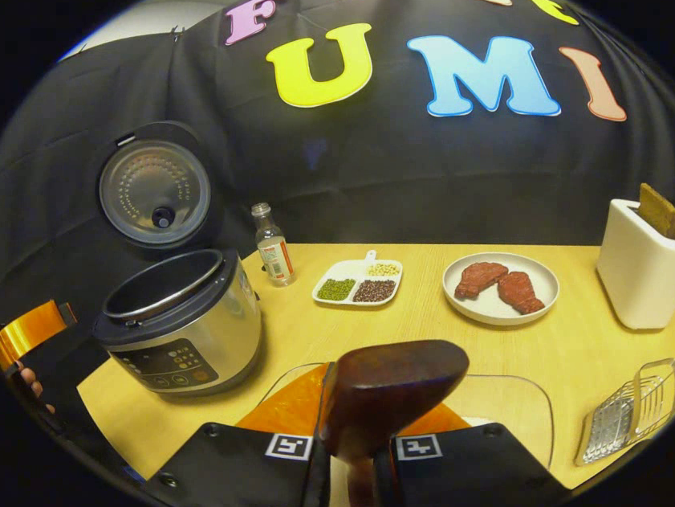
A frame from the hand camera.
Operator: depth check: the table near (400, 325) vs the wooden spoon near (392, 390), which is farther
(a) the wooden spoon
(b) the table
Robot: b
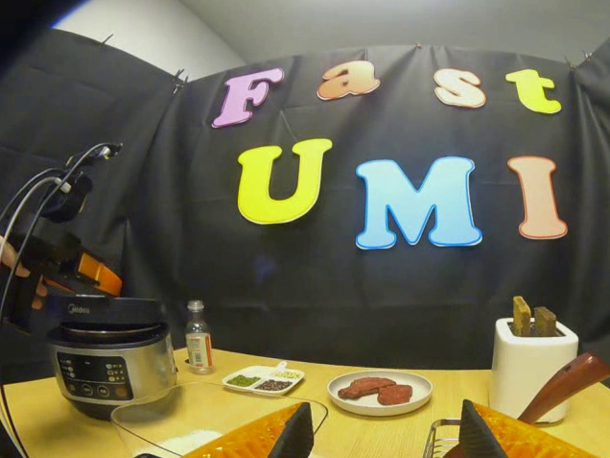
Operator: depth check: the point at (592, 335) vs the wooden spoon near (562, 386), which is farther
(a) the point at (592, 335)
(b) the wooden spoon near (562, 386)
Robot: a
